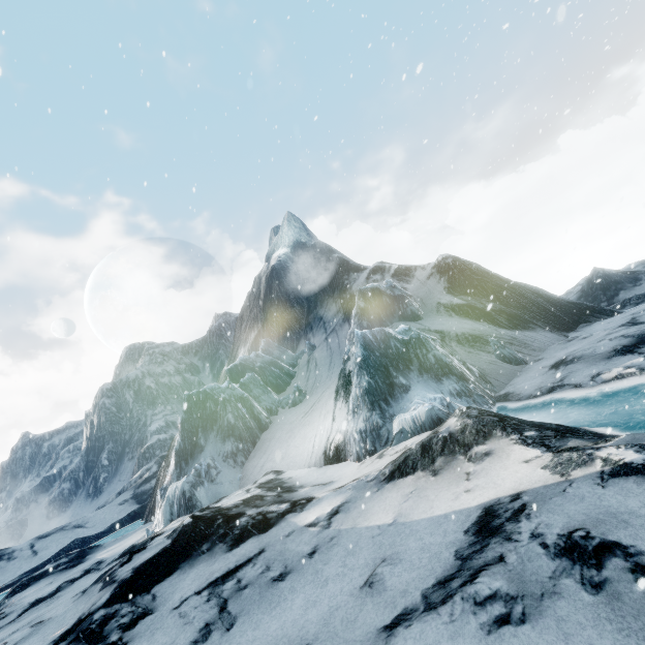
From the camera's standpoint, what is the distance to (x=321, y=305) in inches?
1592

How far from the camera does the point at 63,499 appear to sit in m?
52.9

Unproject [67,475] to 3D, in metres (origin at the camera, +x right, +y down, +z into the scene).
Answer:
(-43.45, 26.26, 56.09)

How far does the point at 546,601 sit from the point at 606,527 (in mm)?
1149

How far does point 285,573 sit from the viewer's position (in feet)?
22.9

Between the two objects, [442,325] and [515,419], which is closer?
[515,419]

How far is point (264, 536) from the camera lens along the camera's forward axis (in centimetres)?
897

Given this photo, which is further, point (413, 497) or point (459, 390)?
point (459, 390)

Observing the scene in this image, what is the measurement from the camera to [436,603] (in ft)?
13.6

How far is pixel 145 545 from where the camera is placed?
39.0ft

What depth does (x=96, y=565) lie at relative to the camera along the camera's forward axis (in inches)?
643

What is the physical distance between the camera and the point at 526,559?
4003mm

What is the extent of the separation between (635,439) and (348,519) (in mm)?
5982

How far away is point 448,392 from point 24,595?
74.1 ft

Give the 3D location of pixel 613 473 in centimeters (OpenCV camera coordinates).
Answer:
(401, 210, 457)

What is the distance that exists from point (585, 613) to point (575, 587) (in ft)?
0.93

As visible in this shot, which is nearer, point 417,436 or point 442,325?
point 417,436

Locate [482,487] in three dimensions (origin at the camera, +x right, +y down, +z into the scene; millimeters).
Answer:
(3147, 3263, 6519)

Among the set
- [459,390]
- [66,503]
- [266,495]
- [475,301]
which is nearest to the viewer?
[266,495]

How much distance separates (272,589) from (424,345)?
13.8m

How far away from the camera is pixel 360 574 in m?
5.89

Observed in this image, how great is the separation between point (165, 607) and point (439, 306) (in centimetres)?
2395

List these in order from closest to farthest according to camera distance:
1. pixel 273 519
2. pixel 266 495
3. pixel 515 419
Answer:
pixel 515 419 < pixel 273 519 < pixel 266 495
